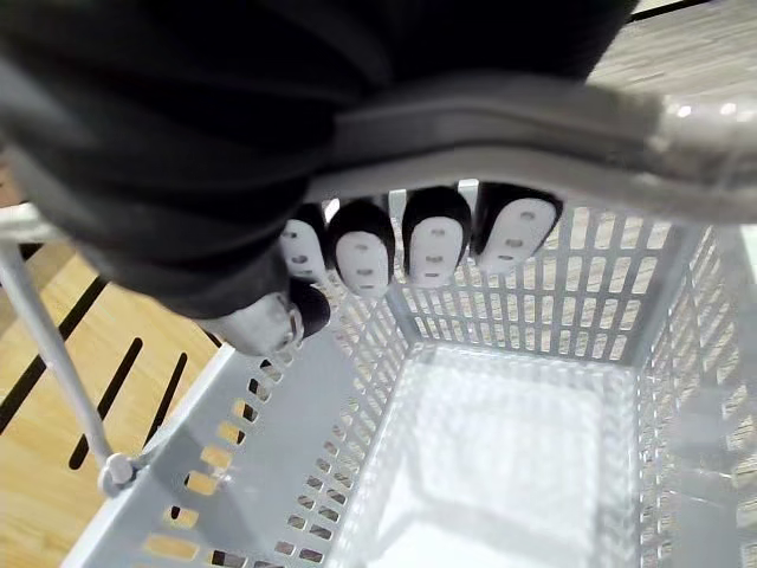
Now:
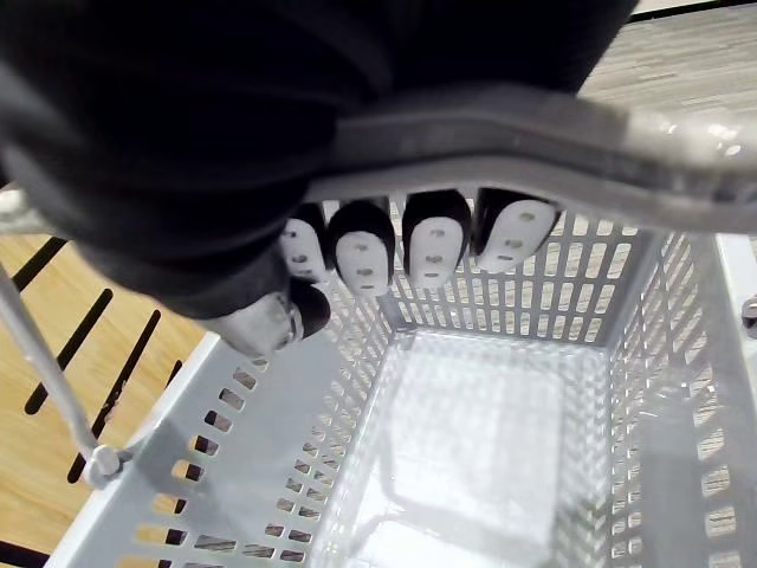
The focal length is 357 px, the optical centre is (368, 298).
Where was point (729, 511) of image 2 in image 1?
out of view
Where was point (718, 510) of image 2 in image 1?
out of view
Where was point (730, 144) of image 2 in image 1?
moved
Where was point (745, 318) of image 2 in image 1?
out of view
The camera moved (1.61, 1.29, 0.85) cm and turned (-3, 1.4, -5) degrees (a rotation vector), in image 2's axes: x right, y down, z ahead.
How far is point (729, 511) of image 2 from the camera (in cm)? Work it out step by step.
Match in image 1: out of view, so can't triangulate
Depth ≈ 11.4 cm
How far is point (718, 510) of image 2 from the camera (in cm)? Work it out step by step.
Match in image 1: out of view, so can't triangulate
Depth ≈ 12.1 cm
